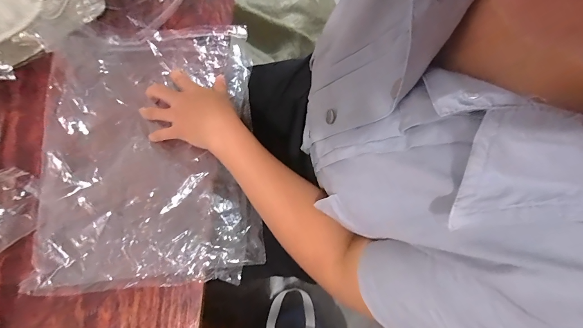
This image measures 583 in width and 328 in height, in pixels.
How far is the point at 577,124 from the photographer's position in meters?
0.113

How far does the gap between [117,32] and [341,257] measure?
1.600 ft

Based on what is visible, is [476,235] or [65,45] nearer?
[476,235]

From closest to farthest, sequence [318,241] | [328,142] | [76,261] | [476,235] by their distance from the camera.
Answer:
[476,235] < [328,142] < [318,241] < [76,261]

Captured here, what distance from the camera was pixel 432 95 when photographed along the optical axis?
0.166 meters

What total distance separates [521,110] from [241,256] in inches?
12.19

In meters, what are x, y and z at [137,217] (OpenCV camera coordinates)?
(-0.213, 0.074, 0.392)

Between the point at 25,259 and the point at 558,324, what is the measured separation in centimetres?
55.7

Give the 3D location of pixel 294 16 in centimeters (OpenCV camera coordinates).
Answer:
(1.0, -53.6, 102.9)

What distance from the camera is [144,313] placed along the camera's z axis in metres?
0.373

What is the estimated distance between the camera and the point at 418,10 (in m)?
0.154

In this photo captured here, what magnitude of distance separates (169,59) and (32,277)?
1.155ft

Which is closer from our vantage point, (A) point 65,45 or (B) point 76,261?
(B) point 76,261

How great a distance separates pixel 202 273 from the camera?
1.231 ft

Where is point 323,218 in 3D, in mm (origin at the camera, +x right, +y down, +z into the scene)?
(37, 63, 328)

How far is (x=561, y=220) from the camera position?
13.0 cm

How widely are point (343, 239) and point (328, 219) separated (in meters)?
0.029

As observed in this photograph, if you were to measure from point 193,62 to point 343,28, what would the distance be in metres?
0.290

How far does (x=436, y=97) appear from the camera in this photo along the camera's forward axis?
16.1 centimetres

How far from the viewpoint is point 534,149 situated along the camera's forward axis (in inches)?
5.12

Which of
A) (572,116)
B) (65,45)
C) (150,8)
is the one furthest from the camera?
(150,8)

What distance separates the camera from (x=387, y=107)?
0.759ft

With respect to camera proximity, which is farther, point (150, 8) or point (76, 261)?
point (150, 8)
